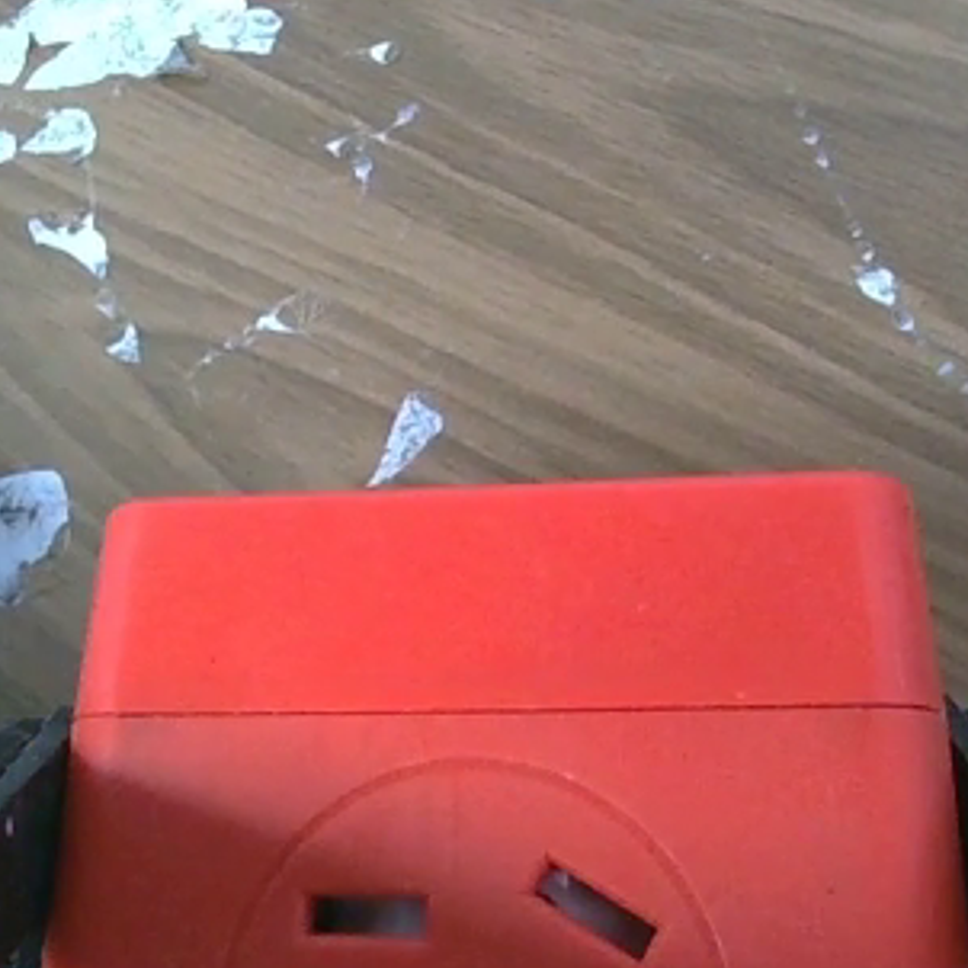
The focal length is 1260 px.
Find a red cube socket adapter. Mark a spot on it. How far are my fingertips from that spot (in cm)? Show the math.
Where the fingertips would meet: at (502, 792), depth ≈ 9.6 cm
Red cube socket adapter: at (530, 802), depth ≈ 7.8 cm
Ahead = object depth - fingertip depth = 7.8 - 9.6 = -1.8 cm
Right of the fingertips ≈ 0.2 cm
Down from the fingertips ≈ -0.5 cm
Total distance = √(ahead² + right² + down²) = √((-1.8)² + 0.2² + (-0.5)²) = 1.9 cm
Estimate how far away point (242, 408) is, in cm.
16.4
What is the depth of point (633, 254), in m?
0.159
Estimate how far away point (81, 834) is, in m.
0.081
